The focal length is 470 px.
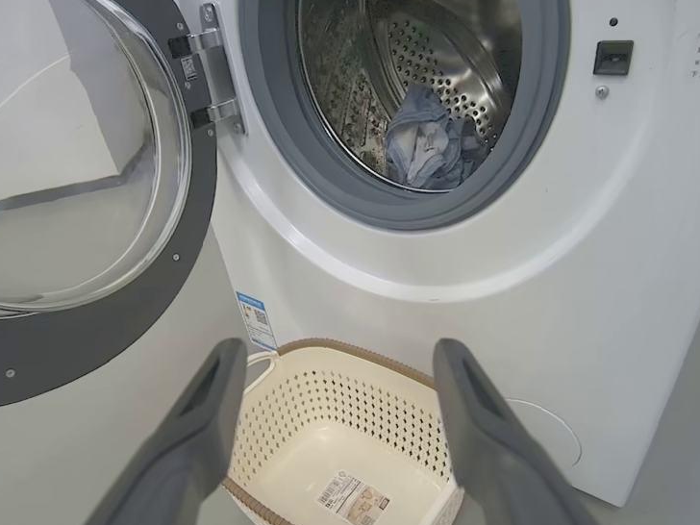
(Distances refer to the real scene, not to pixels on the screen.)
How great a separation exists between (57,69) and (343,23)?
345 millimetres

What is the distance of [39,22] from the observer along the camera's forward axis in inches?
15.04

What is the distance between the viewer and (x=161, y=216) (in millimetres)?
495

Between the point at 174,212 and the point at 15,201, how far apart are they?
0.477ft

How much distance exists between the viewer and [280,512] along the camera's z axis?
0.527 metres

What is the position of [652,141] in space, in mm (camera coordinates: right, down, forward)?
(187, -75, 304)

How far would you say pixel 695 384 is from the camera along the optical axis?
629 millimetres

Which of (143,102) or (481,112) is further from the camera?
(481,112)

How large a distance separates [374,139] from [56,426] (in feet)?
2.066

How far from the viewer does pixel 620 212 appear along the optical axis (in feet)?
1.104

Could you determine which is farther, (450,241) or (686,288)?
(450,241)

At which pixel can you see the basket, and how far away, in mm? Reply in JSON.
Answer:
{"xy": [327, 402], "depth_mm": 620}

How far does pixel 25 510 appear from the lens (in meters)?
0.568

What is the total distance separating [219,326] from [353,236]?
1.421 ft

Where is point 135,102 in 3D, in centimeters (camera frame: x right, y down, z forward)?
(-21.1, -15.7, 45.5)

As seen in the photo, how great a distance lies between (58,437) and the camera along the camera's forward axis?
0.669 meters

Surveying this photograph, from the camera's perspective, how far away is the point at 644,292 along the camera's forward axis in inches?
13.90

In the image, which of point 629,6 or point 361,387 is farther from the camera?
point 361,387
